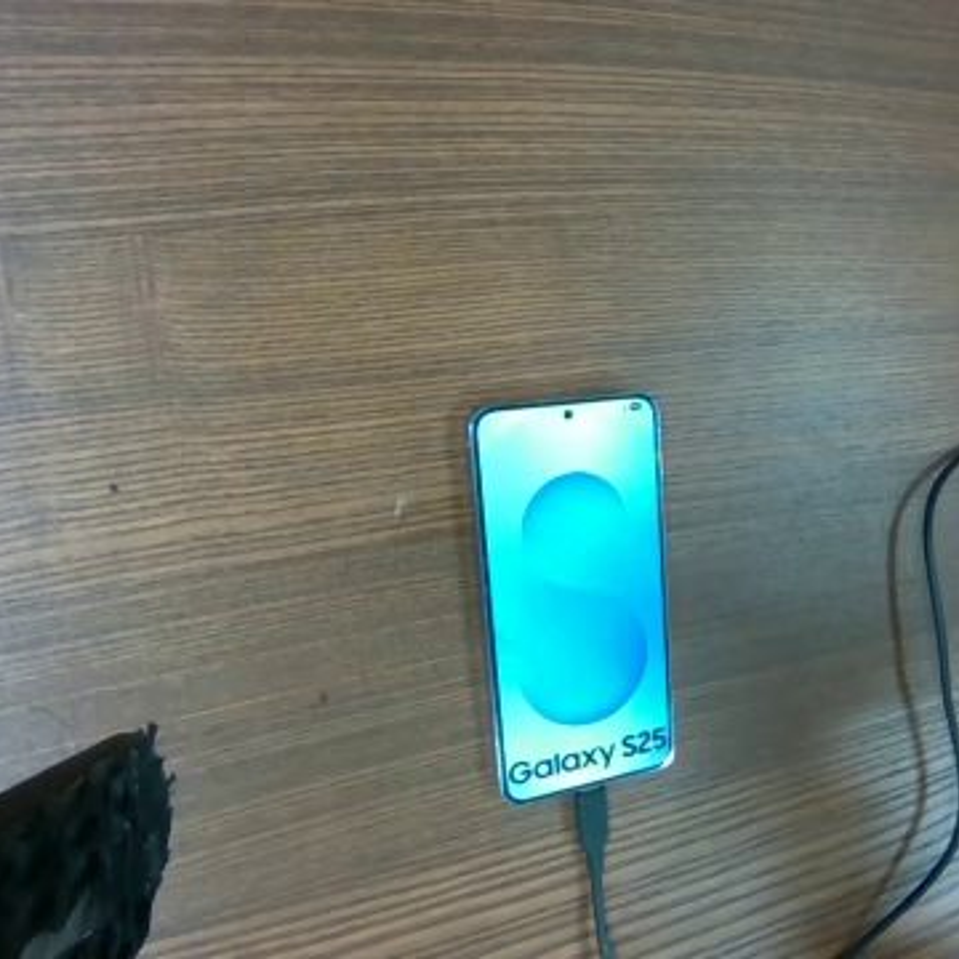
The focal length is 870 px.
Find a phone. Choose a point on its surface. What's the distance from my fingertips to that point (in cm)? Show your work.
Where the fingertips would meet: at (579, 787), depth ≈ 9.5 cm
Phone: at (566, 454), depth ≈ 30.5 cm
Forward = object depth - fingertip depth = 30.5 - 9.5 = 21.0 cm
Right of the fingertips ≈ -0.7 cm
Down from the fingertips ≈ -4.4 cm
Total distance = √(forward² + right² + down²) = √(21.0² + (-0.7)² + (-4.4)²) = 21.5 cm
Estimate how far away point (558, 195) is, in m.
0.30
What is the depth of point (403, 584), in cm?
29.6
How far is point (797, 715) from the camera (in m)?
0.37
